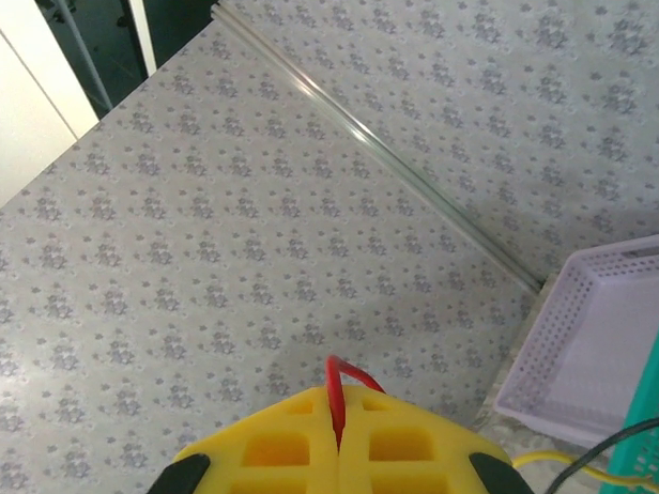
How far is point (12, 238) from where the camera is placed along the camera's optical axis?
2.339ft

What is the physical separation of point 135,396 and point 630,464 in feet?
2.339

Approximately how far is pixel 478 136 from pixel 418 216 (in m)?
0.241

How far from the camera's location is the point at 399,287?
89.5cm

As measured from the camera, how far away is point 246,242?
0.824 metres

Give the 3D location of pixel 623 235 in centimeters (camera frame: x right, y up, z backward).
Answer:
(51.8, 2.0, -72.4)

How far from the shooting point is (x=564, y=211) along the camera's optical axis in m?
0.765

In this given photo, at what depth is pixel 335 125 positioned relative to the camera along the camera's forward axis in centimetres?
92.5

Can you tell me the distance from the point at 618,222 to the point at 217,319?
0.734 metres

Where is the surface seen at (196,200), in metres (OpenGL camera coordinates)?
(-0.258, 0.090, -0.811)

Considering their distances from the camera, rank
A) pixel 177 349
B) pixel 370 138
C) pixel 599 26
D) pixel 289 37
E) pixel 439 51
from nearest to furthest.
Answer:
pixel 599 26
pixel 439 51
pixel 177 349
pixel 289 37
pixel 370 138

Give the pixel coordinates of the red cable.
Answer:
[334,381]

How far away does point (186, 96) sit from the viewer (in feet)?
2.769

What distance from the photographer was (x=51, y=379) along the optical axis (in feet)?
2.266

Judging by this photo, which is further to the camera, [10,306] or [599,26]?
[10,306]

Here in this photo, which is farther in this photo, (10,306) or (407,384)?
(407,384)

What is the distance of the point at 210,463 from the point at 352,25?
2.578 feet

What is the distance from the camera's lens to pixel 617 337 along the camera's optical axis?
0.660m
